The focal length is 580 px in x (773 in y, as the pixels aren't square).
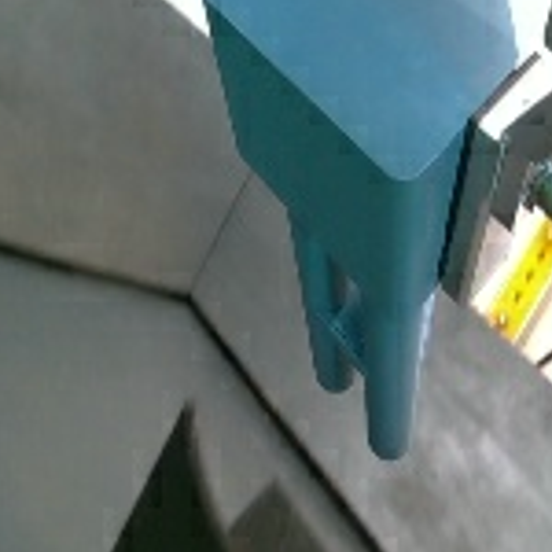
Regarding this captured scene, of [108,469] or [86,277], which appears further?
[86,277]

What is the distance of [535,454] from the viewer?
44.6 centimetres

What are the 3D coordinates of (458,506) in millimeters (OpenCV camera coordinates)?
(138, 130, 424)

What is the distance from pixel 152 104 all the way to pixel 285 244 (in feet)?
0.51

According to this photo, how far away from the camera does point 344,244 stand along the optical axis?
137mm

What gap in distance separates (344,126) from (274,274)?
432 millimetres

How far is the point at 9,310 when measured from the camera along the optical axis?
0.35 meters

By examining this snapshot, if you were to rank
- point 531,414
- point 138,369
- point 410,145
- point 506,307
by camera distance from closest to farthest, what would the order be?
1. point 410,145
2. point 138,369
3. point 531,414
4. point 506,307

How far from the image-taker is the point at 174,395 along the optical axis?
40.6cm

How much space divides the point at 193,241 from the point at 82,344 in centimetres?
17.9

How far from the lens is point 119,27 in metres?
0.49

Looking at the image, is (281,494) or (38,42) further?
(38,42)

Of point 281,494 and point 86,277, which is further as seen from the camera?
point 86,277

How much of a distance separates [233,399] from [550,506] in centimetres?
25.2

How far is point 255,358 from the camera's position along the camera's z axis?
1.629 feet

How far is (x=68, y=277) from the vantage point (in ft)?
1.42

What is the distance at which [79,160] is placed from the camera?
0.44 meters

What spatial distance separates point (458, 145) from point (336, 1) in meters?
0.04

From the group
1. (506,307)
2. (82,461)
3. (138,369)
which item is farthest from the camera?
(506,307)

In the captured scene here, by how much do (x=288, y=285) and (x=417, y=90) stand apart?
426mm

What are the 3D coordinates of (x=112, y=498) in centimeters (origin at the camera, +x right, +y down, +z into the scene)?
(-8.0, 8.3, 29.3)

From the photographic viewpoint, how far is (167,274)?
512mm

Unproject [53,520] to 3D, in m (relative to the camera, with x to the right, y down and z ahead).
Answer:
(-0.096, 0.080, 0.259)
